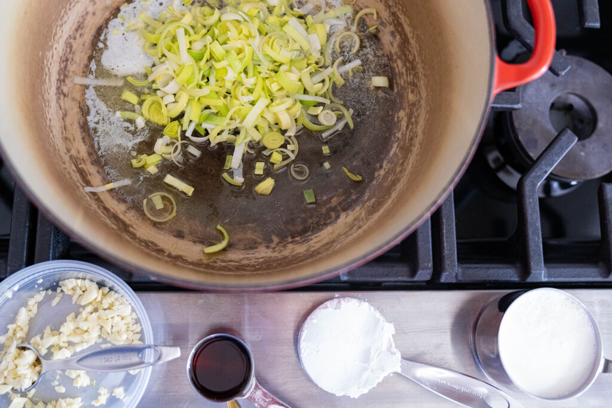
Query: depth from camera for the white milk
Use m. Just the number.
Result: 0.438
Query: At what distance from the camera does the white powder in measuring cup at (348,347) appear in m? Just the number.
Result: 0.441
Query: Check whether the distance from the camera to point (608,234) is below 0.3 meters.
Result: No
Query: i need the depth for the tablespoon measuring spoon at (106,359)
Use m. Just the number.
Result: 0.412
Query: What's the as-the-crow-flies distance from the dark liquid in cup at (221,368) to the white milk at (547,343) in m? Just the number.
Result: 0.231
Query: camera to the dark liquid in cup at (221,368) distance pls
Use m. Just the number.
Result: 0.436
